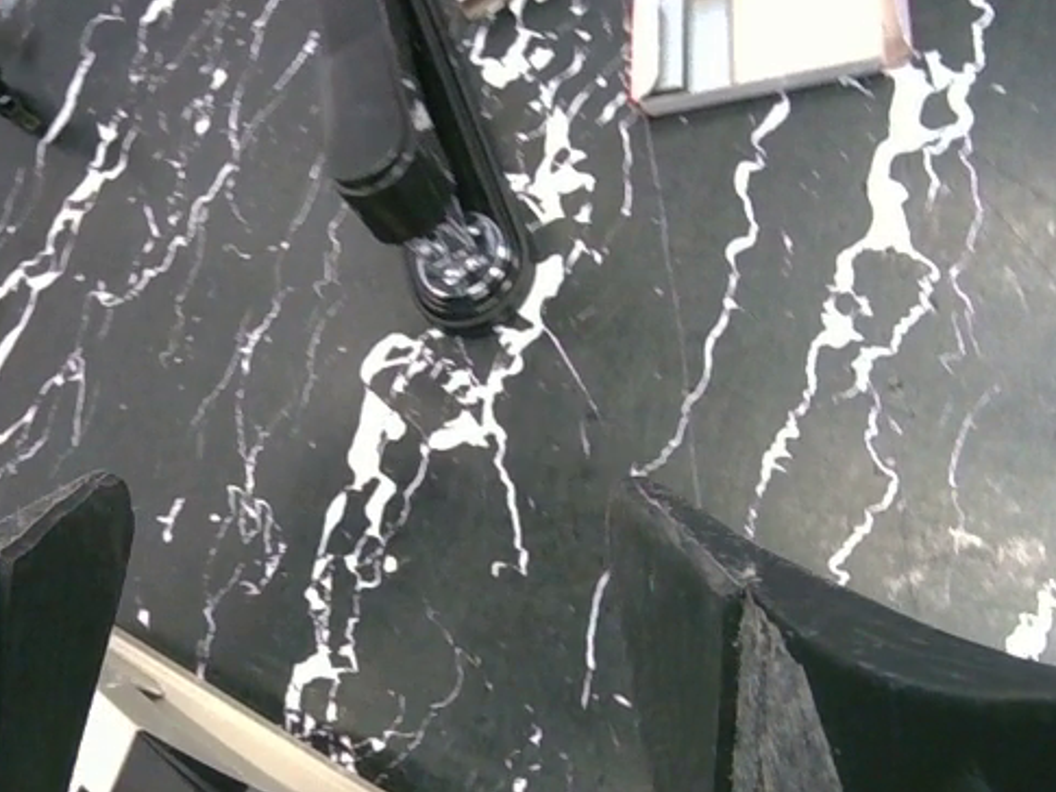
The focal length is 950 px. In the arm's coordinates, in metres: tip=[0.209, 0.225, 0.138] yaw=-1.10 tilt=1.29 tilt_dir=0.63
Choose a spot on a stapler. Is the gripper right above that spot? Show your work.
Stapler: pixel (414, 168)
Going straight down, the gripper lands at: (614, 599)
Offset right in the picture ≈ -0.022 m
Offset up in the picture ≈ 0.103 m
Picture right, in the arm's axes = (cos(yaw), sin(yaw)) = (cos(-1.10), sin(-1.10)) = (0.454, -0.891)
Picture up, in the arm's axes = (-sin(yaw), cos(yaw)) = (0.891, 0.454)
Move = offset right × picture right + offset up × picture up = -0.022 × (0.454, -0.891) + 0.103 × (0.891, 0.454) = (0.082, 0.066) m
Target = tip + move = (0.209, 0.225) + (0.082, 0.066) = (0.291, 0.291) m
Length of the move = √(0.082² + 0.066²) = 0.105 m
Lined up (within 0.02 m)? 0.105 ≥ 0.02, so no
